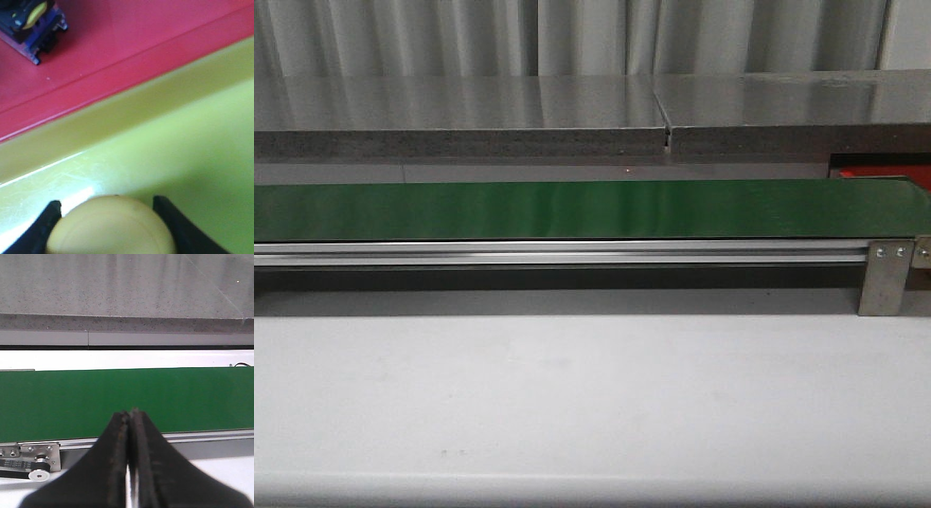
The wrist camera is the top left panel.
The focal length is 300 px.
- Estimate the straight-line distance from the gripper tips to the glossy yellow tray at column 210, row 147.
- Roughly 0.074 m
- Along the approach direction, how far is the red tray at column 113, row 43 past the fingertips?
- Roughly 0.088 m
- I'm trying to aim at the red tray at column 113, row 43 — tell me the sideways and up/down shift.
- Right 0.001 m, up 0.062 m
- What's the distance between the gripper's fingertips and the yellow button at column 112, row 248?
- Roughly 0.035 m
